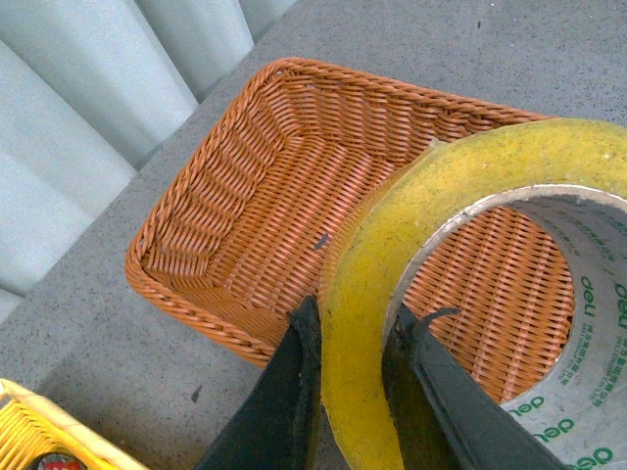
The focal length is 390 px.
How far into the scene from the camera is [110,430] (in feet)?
0.966

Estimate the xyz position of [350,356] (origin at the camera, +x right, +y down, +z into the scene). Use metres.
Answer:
(0.008, 0.026, 0.088)

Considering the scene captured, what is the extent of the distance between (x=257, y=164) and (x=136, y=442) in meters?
0.246

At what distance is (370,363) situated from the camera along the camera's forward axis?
0.289ft

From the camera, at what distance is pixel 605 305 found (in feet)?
0.394

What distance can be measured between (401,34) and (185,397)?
0.425 m

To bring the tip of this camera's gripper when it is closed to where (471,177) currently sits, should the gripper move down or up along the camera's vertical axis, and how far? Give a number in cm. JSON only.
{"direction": "up", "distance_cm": 3.2}

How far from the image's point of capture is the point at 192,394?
11.66 inches

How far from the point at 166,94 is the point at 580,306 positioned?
0.422 meters

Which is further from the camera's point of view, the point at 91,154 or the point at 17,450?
the point at 91,154

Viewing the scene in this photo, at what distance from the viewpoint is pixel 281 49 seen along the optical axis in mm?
469

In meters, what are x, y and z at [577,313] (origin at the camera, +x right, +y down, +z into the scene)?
(0.089, 0.024, 0.130)

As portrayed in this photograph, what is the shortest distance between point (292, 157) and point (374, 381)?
30.8 cm

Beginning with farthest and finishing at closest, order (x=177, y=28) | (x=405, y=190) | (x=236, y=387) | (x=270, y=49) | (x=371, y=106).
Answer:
(x=270, y=49)
(x=177, y=28)
(x=371, y=106)
(x=236, y=387)
(x=405, y=190)

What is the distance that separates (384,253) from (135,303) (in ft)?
1.026

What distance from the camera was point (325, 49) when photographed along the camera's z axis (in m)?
0.451

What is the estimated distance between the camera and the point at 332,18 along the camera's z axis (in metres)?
0.475

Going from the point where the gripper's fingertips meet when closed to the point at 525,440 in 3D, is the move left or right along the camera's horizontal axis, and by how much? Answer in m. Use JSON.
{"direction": "right", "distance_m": 0.022}

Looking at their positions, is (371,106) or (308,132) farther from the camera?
(308,132)

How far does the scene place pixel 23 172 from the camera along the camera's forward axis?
0.324m

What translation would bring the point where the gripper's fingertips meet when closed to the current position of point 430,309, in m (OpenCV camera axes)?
(0.076, 0.032, 0.183)

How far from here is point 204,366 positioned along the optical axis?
1.000ft

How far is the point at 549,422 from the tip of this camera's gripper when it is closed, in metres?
0.076

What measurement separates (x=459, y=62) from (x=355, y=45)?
119 mm

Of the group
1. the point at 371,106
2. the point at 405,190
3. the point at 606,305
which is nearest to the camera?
the point at 405,190

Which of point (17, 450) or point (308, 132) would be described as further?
point (308, 132)

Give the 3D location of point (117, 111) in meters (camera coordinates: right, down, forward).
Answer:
(-0.202, -0.134, 0.401)
